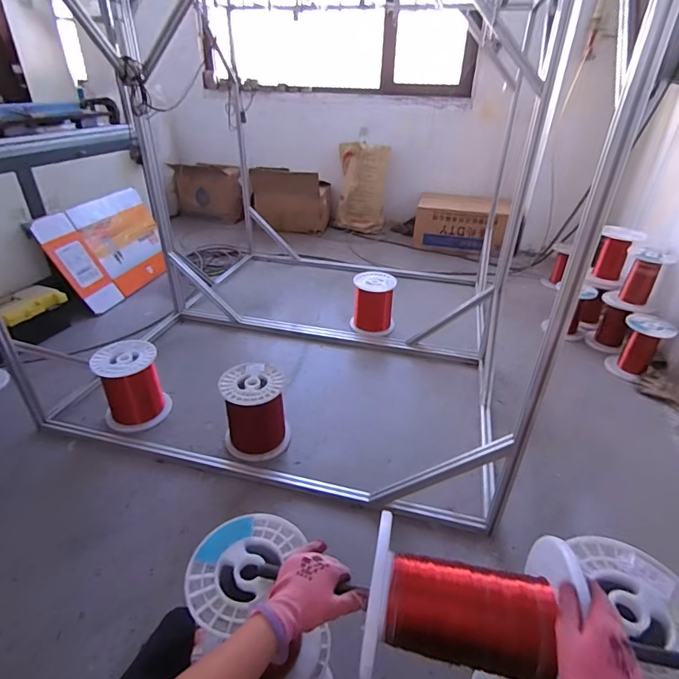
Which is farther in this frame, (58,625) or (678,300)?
(678,300)

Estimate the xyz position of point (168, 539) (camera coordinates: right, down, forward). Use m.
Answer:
(-0.435, 0.511, 1.079)

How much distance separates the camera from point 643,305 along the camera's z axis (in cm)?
170.4

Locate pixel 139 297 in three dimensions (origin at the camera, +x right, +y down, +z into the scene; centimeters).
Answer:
(-97.7, -20.6, 206.9)

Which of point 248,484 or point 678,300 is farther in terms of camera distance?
point 678,300

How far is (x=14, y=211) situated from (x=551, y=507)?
2270 millimetres

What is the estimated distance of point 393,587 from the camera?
515 mm

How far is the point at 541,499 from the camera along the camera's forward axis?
47.58 inches

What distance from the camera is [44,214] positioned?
191.7 cm

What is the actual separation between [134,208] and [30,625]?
2104 mm

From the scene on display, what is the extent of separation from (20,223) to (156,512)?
1.45 metres

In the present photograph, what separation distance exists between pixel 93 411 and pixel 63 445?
0.546 feet

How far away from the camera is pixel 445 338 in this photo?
1.75m

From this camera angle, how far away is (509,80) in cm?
188.7

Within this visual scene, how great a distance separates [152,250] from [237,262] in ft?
1.59

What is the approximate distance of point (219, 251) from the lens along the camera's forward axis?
2.71m

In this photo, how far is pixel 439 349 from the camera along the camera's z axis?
1764 millimetres

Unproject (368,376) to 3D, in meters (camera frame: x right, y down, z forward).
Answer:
(0.116, 0.150, 1.710)

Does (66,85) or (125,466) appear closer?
(125,466)

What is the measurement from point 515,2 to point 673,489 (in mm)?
1876

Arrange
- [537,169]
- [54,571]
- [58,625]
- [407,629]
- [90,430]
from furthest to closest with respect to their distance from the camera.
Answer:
[537,169]
[90,430]
[54,571]
[58,625]
[407,629]

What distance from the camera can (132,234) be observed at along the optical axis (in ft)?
7.70

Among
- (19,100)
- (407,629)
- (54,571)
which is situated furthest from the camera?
(19,100)
